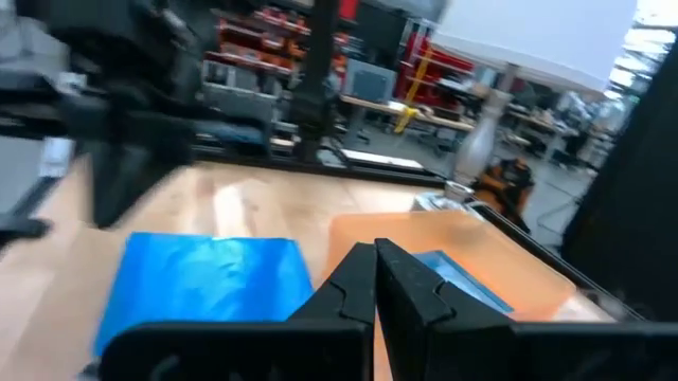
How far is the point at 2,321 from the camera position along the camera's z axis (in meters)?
0.249

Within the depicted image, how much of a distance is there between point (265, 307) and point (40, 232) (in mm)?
238

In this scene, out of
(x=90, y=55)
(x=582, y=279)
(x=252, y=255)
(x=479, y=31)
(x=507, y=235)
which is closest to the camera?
(x=90, y=55)

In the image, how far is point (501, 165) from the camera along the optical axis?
279.1cm

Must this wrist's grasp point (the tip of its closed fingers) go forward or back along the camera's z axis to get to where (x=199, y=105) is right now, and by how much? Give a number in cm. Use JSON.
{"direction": "forward", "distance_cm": 12.7}

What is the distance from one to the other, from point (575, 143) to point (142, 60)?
4876 millimetres

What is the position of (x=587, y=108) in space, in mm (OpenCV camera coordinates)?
(2836, -973, 3934)

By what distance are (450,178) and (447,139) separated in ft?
13.167

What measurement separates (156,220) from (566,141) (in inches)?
187.54

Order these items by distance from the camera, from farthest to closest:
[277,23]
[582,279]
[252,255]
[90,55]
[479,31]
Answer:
[277,23] → [582,279] → [479,31] → [252,255] → [90,55]

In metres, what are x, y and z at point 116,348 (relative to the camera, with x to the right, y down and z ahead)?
(-0.024, 0.016, 0.036)

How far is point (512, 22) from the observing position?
0.427 meters

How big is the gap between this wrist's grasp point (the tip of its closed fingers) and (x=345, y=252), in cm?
28.2

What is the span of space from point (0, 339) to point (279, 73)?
208.9cm

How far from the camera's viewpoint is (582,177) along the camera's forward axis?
13.615ft

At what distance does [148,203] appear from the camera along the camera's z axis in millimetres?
432

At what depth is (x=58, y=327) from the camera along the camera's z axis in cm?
25.5

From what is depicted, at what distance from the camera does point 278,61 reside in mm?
2116

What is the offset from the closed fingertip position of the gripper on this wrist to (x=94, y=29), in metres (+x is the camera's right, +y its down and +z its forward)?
(-0.141, -0.105, 0.071)

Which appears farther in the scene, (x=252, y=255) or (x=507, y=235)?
(x=507, y=235)

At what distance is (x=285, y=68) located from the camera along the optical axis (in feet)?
6.984

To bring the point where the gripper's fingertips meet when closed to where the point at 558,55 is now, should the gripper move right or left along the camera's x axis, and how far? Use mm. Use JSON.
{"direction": "right", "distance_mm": 257}

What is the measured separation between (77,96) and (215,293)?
7.00 inches

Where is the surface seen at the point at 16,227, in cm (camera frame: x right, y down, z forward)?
(-30.8, 3.2, 32.3)

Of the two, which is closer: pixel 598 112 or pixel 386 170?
pixel 386 170

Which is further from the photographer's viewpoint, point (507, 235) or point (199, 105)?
point (507, 235)

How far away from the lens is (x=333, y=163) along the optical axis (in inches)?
27.60
